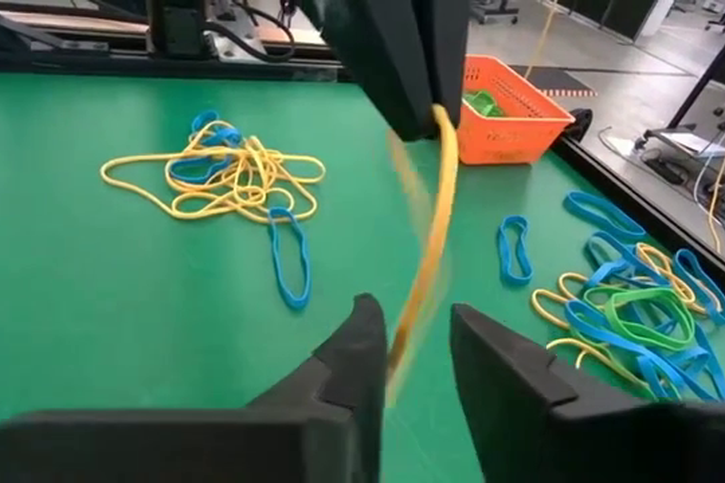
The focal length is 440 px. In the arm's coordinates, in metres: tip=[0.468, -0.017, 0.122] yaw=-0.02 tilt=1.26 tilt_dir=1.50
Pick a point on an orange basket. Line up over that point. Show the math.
Orange basket: pixel (510, 140)
Where the gripper would land: below the image
Offset right in the image: about 0.124 m
Offset up in the image: about 0.302 m
Image right, in the arm's axes = (cos(yaw), sin(yaw)) = (cos(-0.02), sin(-0.02)) = (1.000, -0.020)
Image up, in the arm's axes = (-sin(yaw), cos(yaw)) = (0.020, 1.000)
Move = offset right * image right + offset up * image up = 0.124 * (1.000, -0.020) + 0.302 * (0.020, 1.000) = (0.130, 0.300) m
Goal = tip + move = (0.468, -0.017) + (0.130, 0.300) = (0.598, 0.283) m
Distance to move = sqrt(0.130^2 + 0.300^2) = 0.327 m
Lined up already (within 0.02 m)? 0.327 >= 0.02, so no
